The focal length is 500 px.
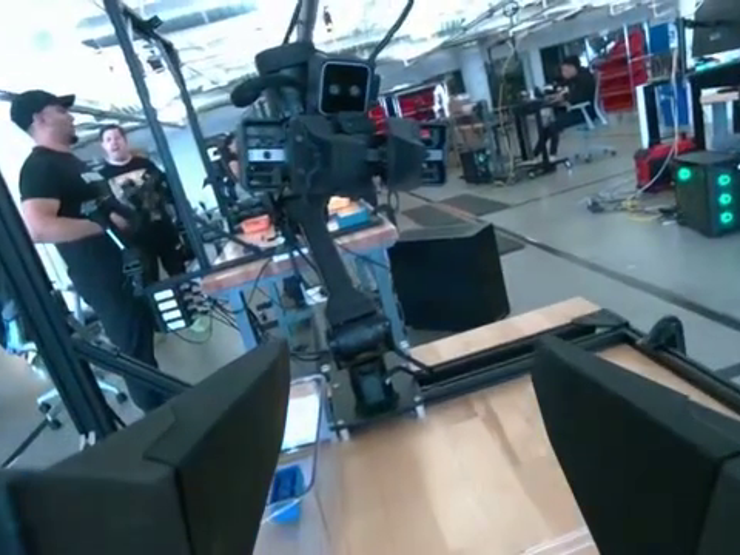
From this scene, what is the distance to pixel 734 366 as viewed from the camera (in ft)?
6.33

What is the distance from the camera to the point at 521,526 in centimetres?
46.3

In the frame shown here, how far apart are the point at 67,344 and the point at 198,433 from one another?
0.66 m

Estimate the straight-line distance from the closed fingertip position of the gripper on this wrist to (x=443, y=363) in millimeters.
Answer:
661

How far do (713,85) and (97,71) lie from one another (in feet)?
16.26

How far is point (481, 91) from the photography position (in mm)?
5271

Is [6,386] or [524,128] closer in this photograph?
[6,386]

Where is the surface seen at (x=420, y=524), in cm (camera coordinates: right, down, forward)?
(5.0, 24.7, 49.7)

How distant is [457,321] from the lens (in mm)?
2768

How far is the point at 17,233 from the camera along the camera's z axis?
581 mm

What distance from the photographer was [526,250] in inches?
152.62

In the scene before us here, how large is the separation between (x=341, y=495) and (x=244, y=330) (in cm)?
149.7

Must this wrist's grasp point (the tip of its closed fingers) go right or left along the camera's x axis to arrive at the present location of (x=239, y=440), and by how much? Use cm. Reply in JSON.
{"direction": "left", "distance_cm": 3.1}

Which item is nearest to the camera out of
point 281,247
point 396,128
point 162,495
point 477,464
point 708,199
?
point 162,495

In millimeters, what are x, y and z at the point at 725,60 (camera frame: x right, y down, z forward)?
(2557, -1558, 3514)

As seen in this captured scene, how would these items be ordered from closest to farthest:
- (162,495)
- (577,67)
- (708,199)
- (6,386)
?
(162,495)
(708,199)
(6,386)
(577,67)

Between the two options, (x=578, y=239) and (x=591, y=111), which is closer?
(x=578, y=239)

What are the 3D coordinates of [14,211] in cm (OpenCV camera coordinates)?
(-41.6, -7.7, 58.1)

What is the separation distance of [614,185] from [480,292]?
2870 mm

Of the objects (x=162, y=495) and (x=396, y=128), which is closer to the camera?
(x=162, y=495)

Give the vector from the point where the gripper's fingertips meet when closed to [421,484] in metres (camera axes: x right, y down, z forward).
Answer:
(0.046, 0.211, 0.441)

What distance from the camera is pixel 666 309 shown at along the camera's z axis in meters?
2.47

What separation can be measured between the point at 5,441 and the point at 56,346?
3.19 m

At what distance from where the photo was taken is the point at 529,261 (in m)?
3.64

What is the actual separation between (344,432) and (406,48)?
5.02m

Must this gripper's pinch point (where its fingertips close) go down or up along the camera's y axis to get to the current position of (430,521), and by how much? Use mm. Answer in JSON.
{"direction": "down", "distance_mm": 226}

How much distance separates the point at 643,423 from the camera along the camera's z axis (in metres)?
0.07
